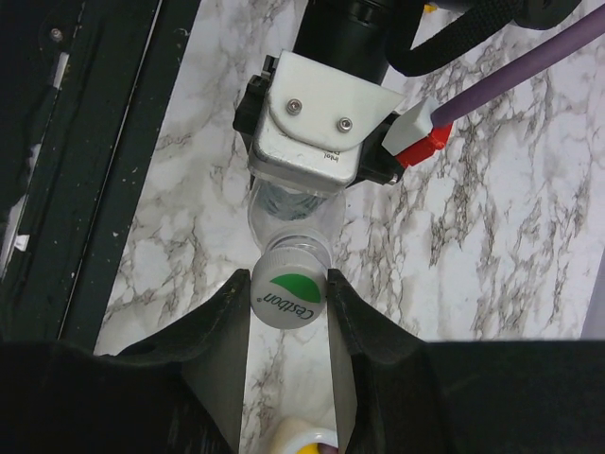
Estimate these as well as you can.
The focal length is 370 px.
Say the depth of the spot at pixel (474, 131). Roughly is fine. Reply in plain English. Around 52cm.
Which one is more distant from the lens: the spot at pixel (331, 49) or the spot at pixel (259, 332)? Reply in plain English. The spot at pixel (259, 332) is farther.
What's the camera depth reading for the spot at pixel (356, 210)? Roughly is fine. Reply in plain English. That's 47cm.
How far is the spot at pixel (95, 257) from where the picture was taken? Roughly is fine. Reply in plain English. Estimated at 39cm.
